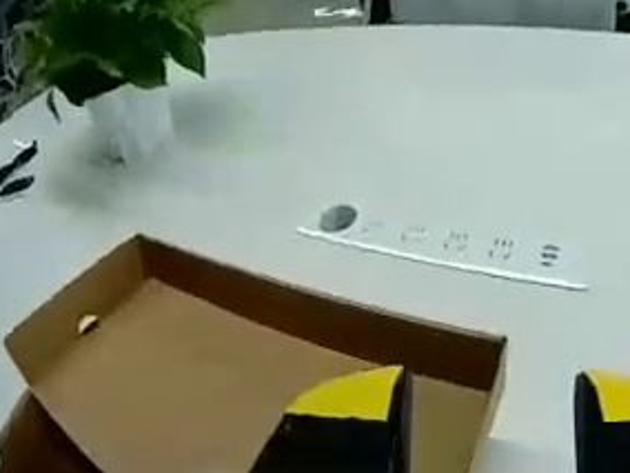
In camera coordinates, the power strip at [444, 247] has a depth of 40.9 cm.
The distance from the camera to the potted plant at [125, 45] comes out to 61.6 cm.
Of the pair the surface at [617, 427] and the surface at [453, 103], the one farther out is the surface at [453, 103].
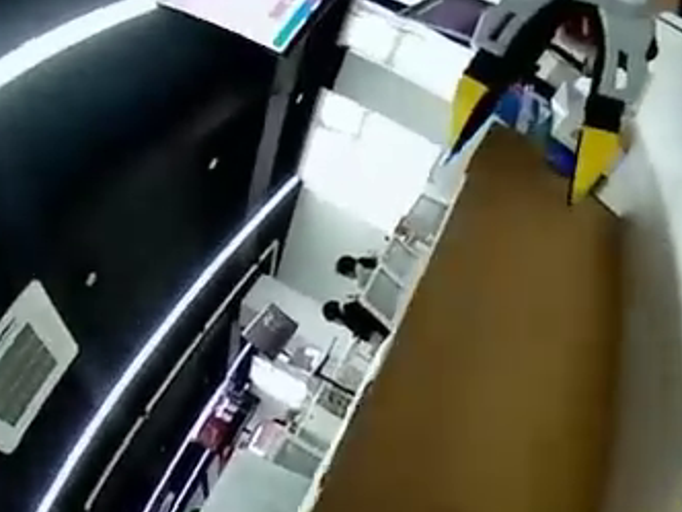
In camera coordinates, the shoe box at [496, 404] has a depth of 15.0 cm.
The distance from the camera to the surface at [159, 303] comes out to 413.6 cm.
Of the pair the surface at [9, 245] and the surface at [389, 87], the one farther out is the surface at [389, 87].
